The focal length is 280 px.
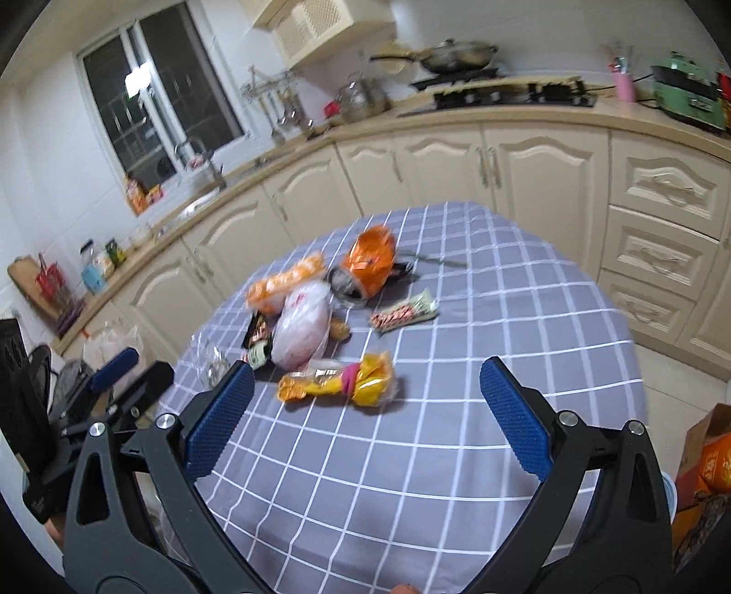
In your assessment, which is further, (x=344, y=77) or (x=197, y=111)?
(x=344, y=77)

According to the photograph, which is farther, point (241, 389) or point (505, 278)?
point (505, 278)

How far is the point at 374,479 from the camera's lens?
0.167 meters

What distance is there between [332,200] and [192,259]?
0.751m

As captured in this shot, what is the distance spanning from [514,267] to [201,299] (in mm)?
1231

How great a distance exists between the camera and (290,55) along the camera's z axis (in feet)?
4.511

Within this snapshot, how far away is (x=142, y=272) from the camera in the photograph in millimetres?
905

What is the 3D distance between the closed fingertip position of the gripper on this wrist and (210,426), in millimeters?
78

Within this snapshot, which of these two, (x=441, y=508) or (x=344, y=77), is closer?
(x=441, y=508)

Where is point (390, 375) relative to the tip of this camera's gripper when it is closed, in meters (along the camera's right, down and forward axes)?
(0.017, 0.036, 0.082)

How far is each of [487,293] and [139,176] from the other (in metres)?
1.961

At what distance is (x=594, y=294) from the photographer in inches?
8.22

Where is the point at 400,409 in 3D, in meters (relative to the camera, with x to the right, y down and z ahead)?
(0.027, 0.101, 0.209)

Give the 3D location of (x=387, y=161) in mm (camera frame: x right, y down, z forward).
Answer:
(88, -524, 1142)

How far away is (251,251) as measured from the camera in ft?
3.980

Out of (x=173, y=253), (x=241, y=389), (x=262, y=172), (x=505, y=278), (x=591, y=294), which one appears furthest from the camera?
(x=262, y=172)

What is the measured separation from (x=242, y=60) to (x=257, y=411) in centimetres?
204.2

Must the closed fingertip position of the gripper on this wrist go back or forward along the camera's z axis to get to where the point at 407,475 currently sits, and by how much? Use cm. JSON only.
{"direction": "forward", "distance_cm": 3.3}

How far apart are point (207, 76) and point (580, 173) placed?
81.37 inches

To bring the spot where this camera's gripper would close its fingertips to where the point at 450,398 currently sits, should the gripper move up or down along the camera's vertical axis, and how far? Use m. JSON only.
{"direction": "down", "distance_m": 0.054}

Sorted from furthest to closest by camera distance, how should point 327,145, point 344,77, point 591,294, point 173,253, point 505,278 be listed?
point 344,77
point 327,145
point 173,253
point 505,278
point 591,294

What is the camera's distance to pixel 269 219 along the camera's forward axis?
1.227 meters

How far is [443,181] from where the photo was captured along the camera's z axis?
0.997 metres

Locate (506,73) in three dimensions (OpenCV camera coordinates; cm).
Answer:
(64.6, -96.9, 91.6)

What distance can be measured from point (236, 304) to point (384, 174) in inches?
38.65

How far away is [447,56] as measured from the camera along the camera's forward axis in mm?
794

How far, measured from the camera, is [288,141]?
1689mm
